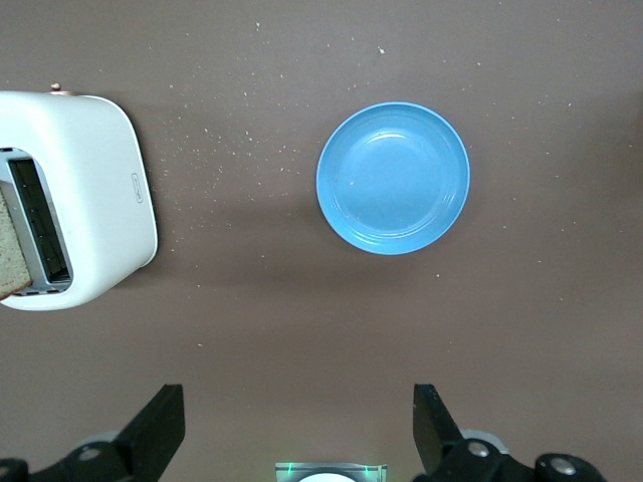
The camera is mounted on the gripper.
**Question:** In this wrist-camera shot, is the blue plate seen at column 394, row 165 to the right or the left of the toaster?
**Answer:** Right

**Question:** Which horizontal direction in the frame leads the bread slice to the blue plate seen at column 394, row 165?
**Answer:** Right

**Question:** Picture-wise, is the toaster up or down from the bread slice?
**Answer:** Up

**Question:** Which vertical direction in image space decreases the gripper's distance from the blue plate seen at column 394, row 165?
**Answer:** Up

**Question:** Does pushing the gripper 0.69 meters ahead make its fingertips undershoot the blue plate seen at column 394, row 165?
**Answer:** No

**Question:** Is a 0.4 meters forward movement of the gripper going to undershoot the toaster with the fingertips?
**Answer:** No

